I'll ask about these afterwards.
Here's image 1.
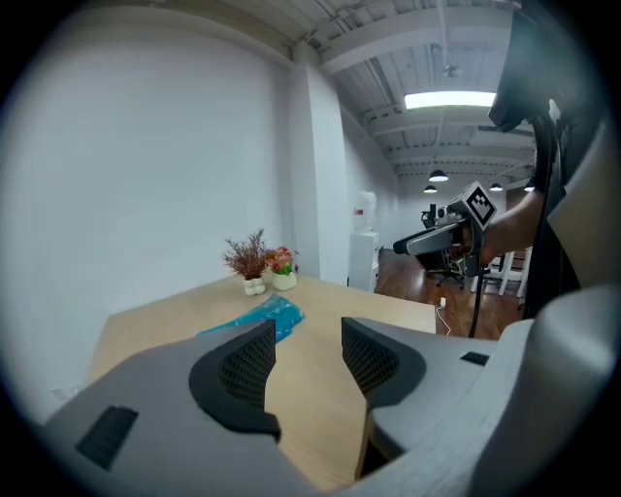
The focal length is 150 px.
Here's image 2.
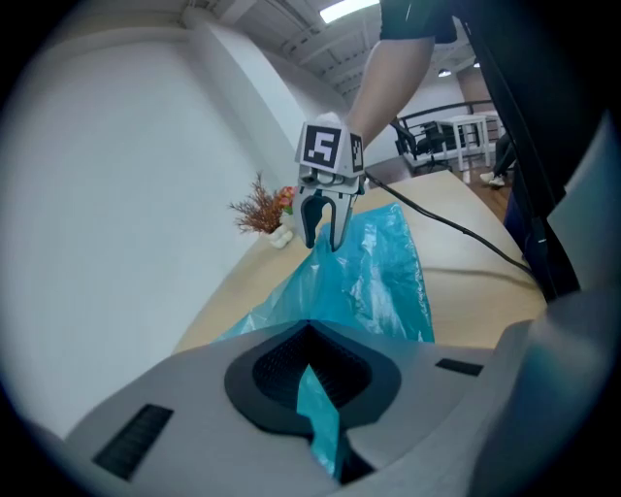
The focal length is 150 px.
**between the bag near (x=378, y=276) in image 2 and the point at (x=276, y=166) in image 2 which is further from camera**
point at (x=276, y=166) in image 2

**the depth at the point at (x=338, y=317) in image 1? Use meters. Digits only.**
0.456

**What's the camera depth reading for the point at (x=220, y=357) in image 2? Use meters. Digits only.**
0.052

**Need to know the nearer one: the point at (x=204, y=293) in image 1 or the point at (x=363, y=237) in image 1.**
point at (x=204, y=293) in image 1

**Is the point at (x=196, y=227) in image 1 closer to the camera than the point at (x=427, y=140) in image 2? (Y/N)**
Y

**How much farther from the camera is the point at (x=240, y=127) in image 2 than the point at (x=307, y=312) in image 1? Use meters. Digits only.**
0.358

